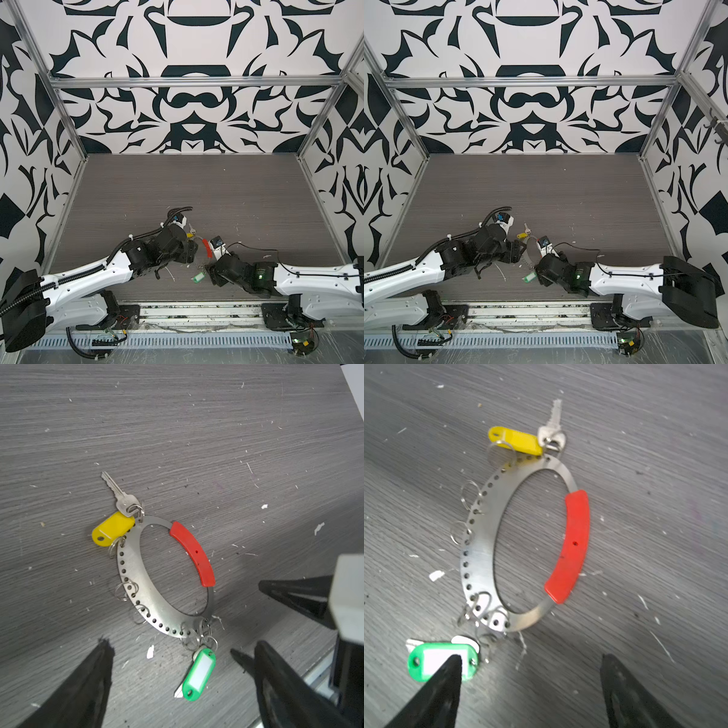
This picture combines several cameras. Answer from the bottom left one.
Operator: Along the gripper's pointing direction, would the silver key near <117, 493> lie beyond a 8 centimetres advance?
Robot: yes
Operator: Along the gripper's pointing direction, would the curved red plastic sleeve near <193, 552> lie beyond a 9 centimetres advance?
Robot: yes
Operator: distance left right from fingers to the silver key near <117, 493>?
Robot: left 65 millimetres
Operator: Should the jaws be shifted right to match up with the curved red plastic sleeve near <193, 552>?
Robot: yes
